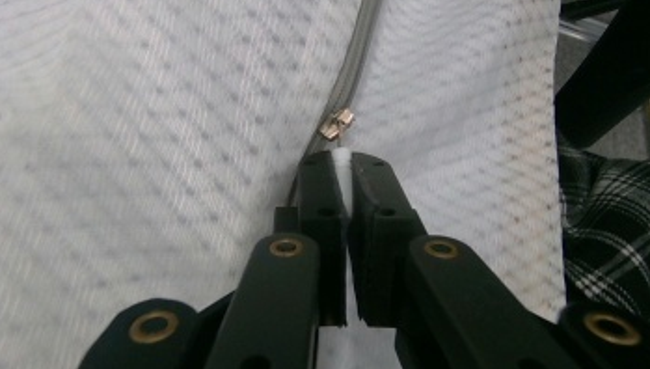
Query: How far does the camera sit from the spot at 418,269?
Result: I'd estimate 0.068 m.
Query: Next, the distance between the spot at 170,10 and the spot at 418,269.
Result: Roughly 0.108 m.
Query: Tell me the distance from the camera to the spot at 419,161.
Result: That's 0.142 m.
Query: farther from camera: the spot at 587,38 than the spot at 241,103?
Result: yes
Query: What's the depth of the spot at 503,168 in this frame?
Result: I'd say 0.150 m.
